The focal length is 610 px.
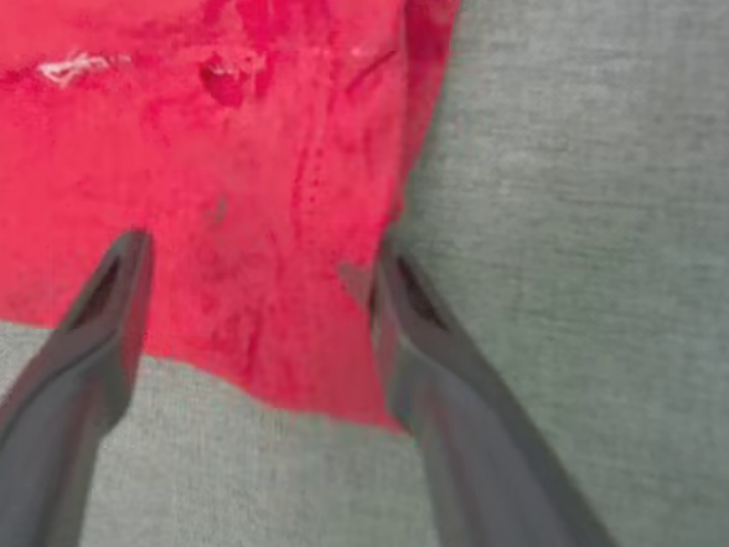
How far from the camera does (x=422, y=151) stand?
129 mm

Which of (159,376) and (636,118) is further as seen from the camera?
(159,376)

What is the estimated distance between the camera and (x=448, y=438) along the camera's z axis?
78 millimetres

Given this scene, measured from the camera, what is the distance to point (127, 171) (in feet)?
0.424

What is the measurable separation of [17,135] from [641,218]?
137 millimetres

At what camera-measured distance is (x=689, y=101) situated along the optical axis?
4.83 inches

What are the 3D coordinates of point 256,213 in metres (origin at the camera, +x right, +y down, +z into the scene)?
(-0.023, -0.013, 0.126)

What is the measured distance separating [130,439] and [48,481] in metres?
0.089

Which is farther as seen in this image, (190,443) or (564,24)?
(190,443)

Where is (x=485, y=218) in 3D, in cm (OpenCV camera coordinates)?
(2.4, -1.2, 13.0)

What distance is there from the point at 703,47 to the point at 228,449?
0.425 feet

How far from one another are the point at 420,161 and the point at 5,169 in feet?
0.324

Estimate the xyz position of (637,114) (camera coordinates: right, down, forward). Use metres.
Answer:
(0.052, -0.031, 0.124)

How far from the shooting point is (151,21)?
4.48 inches

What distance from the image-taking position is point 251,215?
0.414 ft

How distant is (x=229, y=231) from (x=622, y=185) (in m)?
0.079

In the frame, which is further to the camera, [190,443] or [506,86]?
[190,443]

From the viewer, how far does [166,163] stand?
0.127 meters

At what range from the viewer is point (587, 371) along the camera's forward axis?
0.133 m

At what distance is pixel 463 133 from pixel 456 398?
6.5 cm

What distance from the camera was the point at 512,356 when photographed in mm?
134
